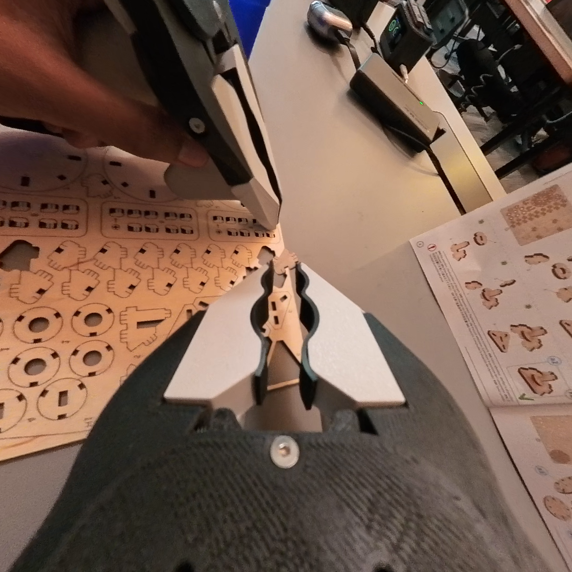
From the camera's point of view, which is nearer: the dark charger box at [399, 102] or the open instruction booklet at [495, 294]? the open instruction booklet
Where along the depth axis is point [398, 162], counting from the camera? 30.5 centimetres
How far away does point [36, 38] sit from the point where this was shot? 7.9 centimetres
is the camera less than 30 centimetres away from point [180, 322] yep
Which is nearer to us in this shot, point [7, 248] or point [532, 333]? point [7, 248]
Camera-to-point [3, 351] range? 10.9 centimetres
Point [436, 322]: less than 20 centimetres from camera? nope
